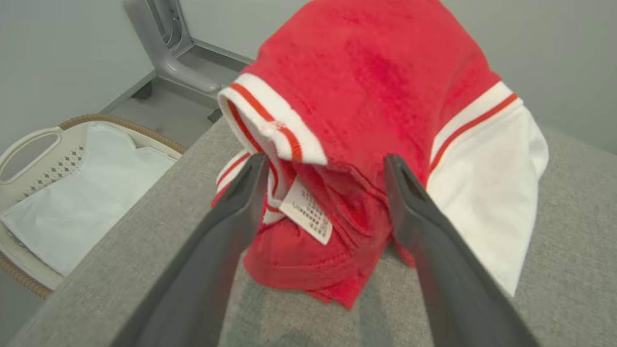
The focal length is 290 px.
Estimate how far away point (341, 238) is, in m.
0.127
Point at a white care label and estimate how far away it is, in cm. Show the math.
Pixel: (300, 208)
Edges: (288, 192), (327, 242)
Size in the image = sqrt((327 - 288)**2 + (242 - 192)**2) = 63 px
Actual size ~ 2.8 cm
Distance = focal length * actual size / size in the image = 290 * 2.8 / 63 = 12.9 cm
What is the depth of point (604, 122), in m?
0.441
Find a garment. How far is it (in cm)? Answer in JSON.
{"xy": [368, 84], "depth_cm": 11.8}
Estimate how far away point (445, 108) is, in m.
0.141
